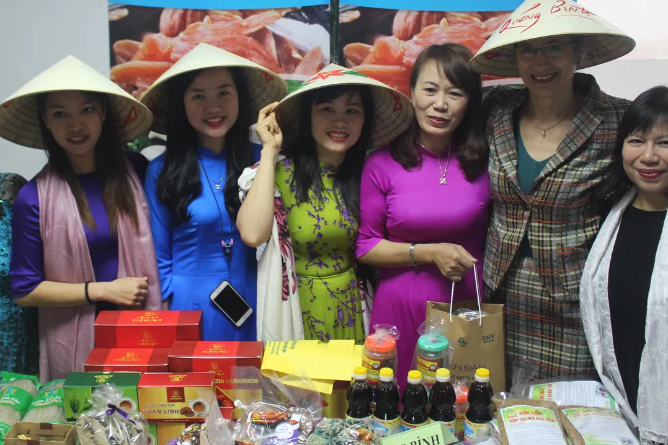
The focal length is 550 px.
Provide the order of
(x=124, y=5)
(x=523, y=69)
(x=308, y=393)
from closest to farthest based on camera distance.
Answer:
(x=308, y=393)
(x=523, y=69)
(x=124, y=5)

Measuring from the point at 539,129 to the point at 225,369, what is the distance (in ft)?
4.17

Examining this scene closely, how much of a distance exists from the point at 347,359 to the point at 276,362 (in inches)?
7.7

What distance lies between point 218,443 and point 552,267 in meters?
1.16

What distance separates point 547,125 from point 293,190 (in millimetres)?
927

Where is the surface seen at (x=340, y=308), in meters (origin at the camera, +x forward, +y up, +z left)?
(2.09, -0.32, -0.02)

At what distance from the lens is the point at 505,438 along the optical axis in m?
1.36

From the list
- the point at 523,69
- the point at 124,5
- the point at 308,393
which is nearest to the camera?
the point at 308,393

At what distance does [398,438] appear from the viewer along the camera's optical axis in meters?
1.34

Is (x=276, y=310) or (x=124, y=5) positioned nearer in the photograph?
(x=276, y=310)

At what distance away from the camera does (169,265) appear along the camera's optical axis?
2053 millimetres

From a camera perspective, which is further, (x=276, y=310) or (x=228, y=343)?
(x=276, y=310)

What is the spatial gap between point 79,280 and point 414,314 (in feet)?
4.03

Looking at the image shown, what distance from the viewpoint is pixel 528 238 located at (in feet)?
6.00

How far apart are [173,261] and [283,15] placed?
1293 mm

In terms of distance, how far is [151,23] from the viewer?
8.52ft

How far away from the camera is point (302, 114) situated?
2.09 m

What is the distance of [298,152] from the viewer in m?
2.11

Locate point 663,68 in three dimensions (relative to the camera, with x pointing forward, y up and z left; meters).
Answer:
(2.58, 0.74, -1.57)

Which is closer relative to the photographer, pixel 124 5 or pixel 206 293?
pixel 206 293

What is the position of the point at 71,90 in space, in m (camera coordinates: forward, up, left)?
(1.88, 0.46, 0.92)

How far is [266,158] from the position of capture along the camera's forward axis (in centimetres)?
197

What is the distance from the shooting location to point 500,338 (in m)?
1.68
